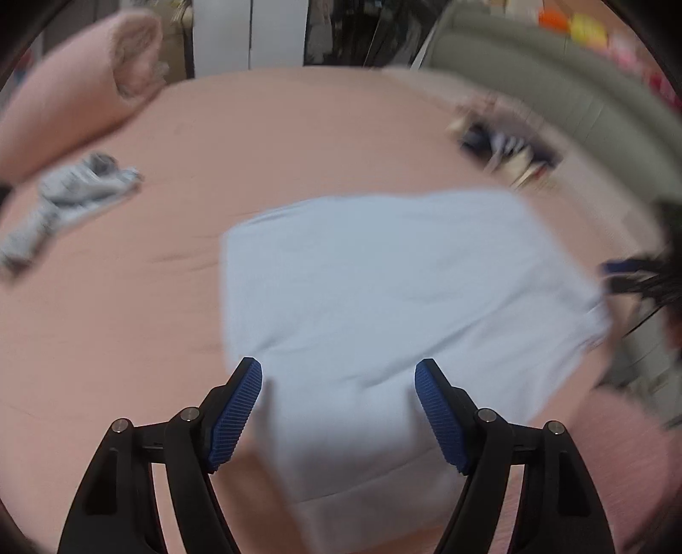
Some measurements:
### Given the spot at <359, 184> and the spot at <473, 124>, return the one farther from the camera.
The spot at <473, 124>

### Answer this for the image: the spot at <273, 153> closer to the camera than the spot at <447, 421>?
No

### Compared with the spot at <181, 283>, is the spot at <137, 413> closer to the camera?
Yes

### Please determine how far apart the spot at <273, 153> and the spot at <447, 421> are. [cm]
34.5 cm

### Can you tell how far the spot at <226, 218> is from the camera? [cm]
21.5 cm

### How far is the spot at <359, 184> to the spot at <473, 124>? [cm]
28.6 cm

